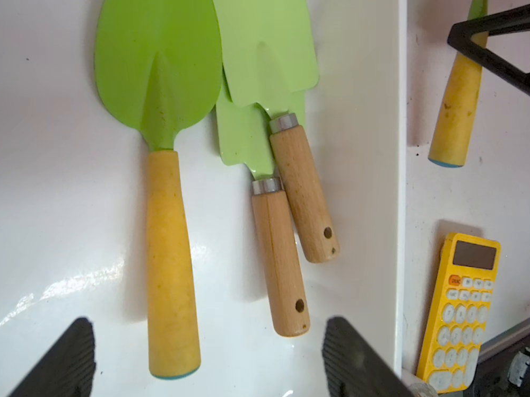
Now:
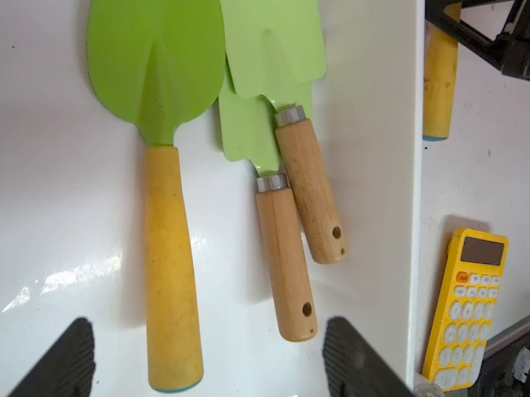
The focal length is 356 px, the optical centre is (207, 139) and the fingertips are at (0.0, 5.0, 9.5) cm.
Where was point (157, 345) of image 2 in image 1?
[157, 334]
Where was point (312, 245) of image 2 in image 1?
[305, 245]
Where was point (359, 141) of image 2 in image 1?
[348, 147]
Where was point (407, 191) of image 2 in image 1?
[392, 193]
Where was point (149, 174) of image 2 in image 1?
[151, 176]
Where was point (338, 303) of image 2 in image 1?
[330, 301]
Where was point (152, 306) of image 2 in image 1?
[153, 298]
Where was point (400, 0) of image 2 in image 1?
[384, 15]
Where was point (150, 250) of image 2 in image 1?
[151, 247]
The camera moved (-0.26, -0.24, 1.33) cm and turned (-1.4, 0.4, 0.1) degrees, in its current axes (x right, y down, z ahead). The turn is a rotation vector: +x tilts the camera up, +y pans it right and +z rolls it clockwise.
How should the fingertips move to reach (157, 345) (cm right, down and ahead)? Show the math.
Same point in image 1: (157, 334)
Lens distortion: small
Without the rotation = (157, 334) rotated by (1.4, -0.4, -0.1) degrees = (155, 323)
Disparity in y = 323 - 345 = -22 px
Pixels from centre = 323 - 139 = 184 px
Depth = (focal length * move down - pixels from centre * move ahead) / disparity = (356 * (-0.24) - 184 * 1.33) / (-22) = (-85.44 - 244.72) / (-22) = -330.16 / (-22) = 15.0 cm
Right of the camera ~ -2.1 cm
Down from the camera ~ 8.1 cm
Offset = (right, down, depth) - fingertips = (-2.1, 8.1, 15.0) - (0.0, 5.0, 9.5) = (-2.1, 3.1, 5.5) cm
Would closing now pinch that exact spot? no
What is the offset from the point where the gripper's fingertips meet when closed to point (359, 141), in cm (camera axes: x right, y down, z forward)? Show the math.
Same point in image 1: (348, 147)
Lens distortion: small
Without the rotation = (348, 147) rotated by (1.4, -0.4, -0.1) degrees = (345, 138)
Disparity in x = 345 - 359 = -14 px
Pixels from centre = 345 - 207 = 138 px
Depth = (focal length * move right - pixels from centre * move ahead) / disparity = (356 * (-0.26) - 138 * 1.33) / (-14) = (-92.56 - 183.54) / (-14) = -276.1 / (-14) = 19.7 cm
Right of the camera = (x - centre x) * depth / focal length = (359 - 207) * 19.7 / 356 = 8.4 cm
Down from the camera = (y - centre y) * depth / focal length = (141 - 139) * 19.7 / 356 = 0.1 cm
Offset = (right, down, depth) - fingertips = (8.4, 0.1, 19.7) - (0.0, 5.0, 9.5) = (8.4, -4.9, 10.2) cm
Would closing now pinch that exact spot? no
